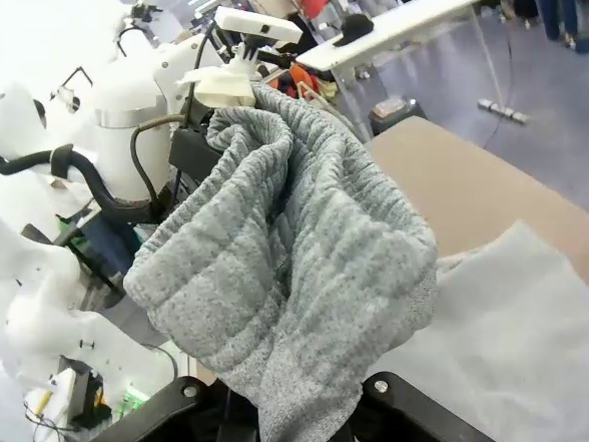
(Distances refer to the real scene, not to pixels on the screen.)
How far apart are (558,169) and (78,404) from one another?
2.126m

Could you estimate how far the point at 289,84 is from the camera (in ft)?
10.335

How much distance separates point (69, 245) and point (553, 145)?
3389 mm

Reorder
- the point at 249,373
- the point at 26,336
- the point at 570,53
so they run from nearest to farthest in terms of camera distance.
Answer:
1. the point at 249,373
2. the point at 26,336
3. the point at 570,53

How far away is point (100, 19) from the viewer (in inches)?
112.03

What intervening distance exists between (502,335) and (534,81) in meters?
2.566

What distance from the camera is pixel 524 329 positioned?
31.5cm

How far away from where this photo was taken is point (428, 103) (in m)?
2.606

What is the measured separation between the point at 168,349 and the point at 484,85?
2702mm

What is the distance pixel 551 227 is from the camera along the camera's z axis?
1.245ft

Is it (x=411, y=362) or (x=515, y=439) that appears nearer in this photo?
(x=515, y=439)

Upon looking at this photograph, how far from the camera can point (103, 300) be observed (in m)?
2.895

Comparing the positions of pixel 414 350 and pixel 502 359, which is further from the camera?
pixel 414 350

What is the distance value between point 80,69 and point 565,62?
3449 millimetres

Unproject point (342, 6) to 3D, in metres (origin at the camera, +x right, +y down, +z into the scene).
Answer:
(0.519, -2.335, 3.464)

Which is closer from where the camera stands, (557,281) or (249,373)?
(249,373)

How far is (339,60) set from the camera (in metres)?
1.494

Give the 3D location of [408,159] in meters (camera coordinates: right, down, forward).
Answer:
(0.214, -0.116, 0.659)

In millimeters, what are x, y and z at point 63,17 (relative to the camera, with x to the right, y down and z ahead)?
(-2201, -1969, 2585)

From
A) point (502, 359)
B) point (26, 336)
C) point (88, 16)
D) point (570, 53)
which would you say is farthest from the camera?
point (88, 16)

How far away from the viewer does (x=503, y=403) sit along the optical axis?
0.272 m

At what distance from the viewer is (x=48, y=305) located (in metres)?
0.525

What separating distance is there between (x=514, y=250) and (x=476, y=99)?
7.678ft
